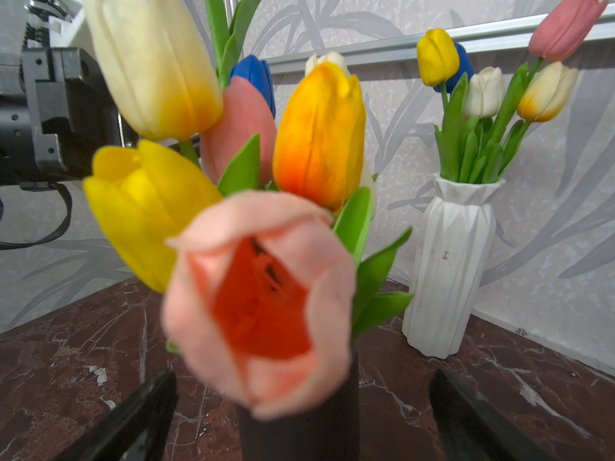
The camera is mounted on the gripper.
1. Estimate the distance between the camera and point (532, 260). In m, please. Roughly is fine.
roughly 0.42m
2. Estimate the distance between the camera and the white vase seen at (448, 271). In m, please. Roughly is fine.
roughly 0.32m
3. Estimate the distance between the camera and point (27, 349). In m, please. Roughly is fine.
roughly 0.40m
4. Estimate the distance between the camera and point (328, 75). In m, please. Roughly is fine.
roughly 0.08m
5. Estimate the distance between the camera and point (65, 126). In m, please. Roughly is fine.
roughly 0.15m
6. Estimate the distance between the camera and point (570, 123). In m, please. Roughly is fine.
roughly 0.35m
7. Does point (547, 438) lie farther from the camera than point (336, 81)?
yes
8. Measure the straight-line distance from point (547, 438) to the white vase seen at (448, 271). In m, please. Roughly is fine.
roughly 0.20m
